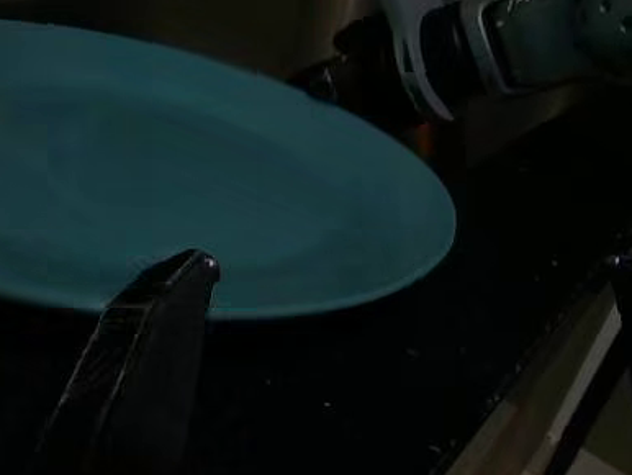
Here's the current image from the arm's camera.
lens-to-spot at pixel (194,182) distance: 24.6 cm
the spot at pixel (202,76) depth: 30.6 cm
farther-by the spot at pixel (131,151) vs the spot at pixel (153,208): 3.6 cm
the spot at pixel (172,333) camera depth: 9.1 cm
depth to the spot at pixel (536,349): 20.5 cm
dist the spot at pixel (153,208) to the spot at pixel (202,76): 11.1 cm
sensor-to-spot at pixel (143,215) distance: 21.0 cm
